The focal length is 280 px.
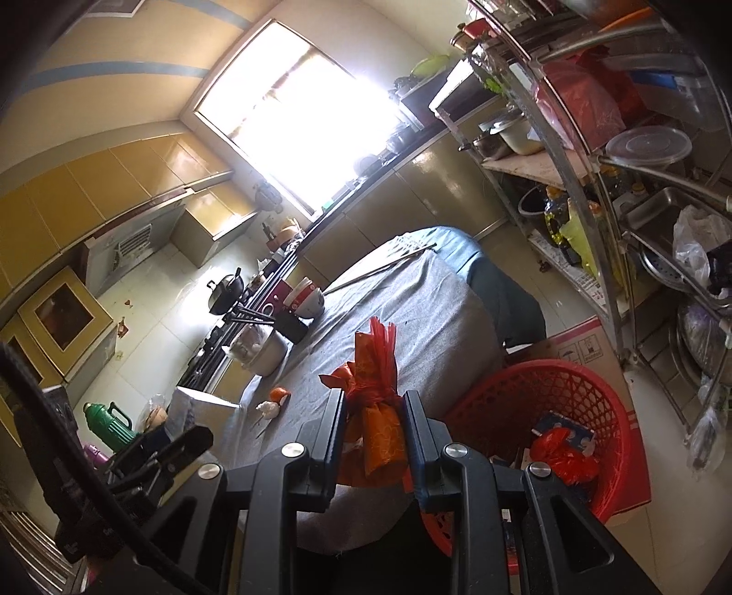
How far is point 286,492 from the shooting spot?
0.192 feet

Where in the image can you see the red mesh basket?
(572, 389)

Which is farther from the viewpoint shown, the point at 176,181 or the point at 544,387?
the point at 176,181

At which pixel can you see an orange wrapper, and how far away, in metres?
(377,412), 0.108 metres

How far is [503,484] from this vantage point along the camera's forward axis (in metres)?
0.063

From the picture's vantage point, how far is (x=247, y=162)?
199.6cm

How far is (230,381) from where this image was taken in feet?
3.335

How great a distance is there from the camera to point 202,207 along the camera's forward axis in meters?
1.678

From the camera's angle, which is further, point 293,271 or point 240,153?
point 240,153

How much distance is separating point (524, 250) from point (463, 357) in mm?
1299

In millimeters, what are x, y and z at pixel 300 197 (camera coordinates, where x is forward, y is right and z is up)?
(2287, -630, 1111)

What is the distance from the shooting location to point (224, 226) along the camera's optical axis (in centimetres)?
179.4

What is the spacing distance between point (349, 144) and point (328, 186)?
415mm

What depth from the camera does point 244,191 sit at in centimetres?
217.2

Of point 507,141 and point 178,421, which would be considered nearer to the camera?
point 178,421

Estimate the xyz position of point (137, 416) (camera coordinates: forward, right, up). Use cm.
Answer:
(99.9, -119.0, -48.0)

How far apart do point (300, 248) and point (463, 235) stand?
5.003ft

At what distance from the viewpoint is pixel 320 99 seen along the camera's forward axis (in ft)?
5.685

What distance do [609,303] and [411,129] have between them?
5.843 feet
